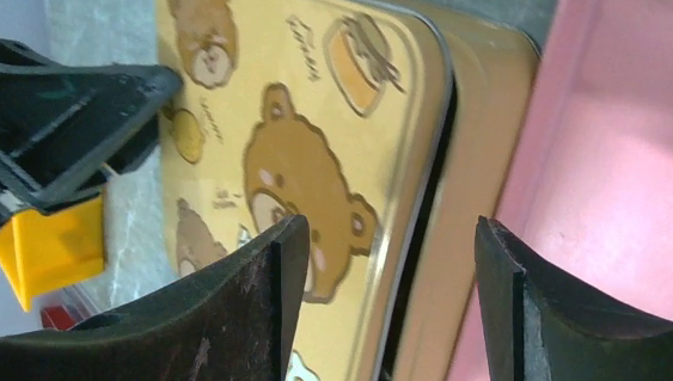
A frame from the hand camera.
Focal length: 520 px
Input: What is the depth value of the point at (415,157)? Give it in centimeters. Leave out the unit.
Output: 15.9
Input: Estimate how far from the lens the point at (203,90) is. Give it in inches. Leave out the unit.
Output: 9.7
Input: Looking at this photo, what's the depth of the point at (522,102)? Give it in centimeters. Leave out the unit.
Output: 18.2
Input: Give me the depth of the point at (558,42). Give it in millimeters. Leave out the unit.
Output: 173
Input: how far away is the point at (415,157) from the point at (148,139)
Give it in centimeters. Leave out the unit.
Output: 20.0
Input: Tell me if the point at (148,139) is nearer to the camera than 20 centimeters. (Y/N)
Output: N
